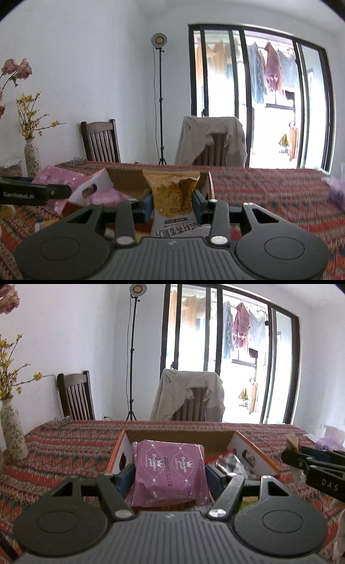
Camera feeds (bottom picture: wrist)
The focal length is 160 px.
Edge to edge, the purple snack packet at (170, 471) spans 2.3 inches.
The estimated distance from the table at (64, 439) to the open cardboard box at (178, 438) is 15.6 inches.
